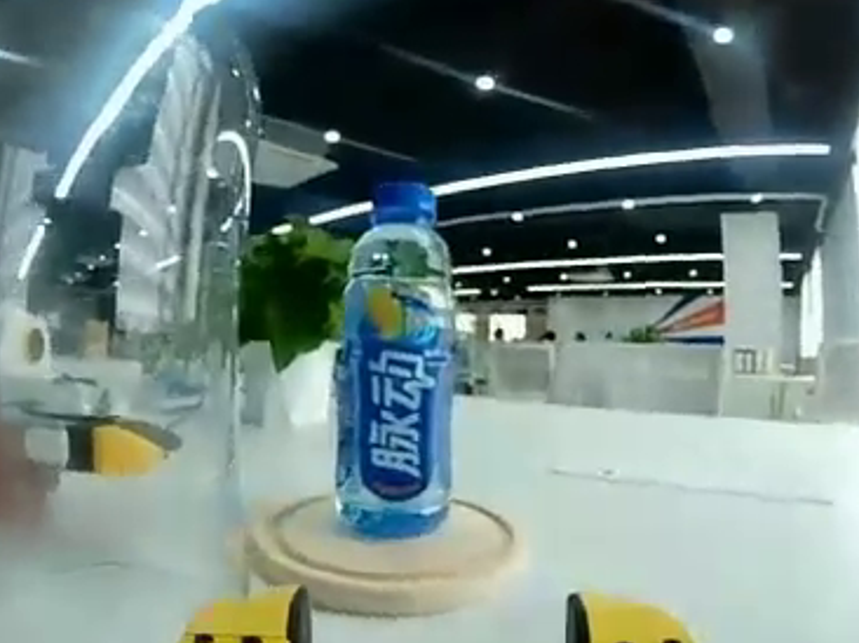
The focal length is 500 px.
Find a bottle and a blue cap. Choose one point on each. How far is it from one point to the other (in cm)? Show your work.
Bottle: at (397, 303), depth ≈ 26.5 cm
Blue cap: at (397, 200), depth ≈ 27.9 cm
Difference across the image ≈ 6.3 cm
Depth difference = 27.9 − 26.5 = 1.4 cm
Straight-line distance = √(difference across the image² + depth difference²) = √(6.3² + 1.4²) = 6.5 cm
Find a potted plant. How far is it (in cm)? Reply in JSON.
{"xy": [292, 271], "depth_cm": 64.5}
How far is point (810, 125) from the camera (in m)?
2.755
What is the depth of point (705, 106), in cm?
293.3
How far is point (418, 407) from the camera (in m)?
0.270
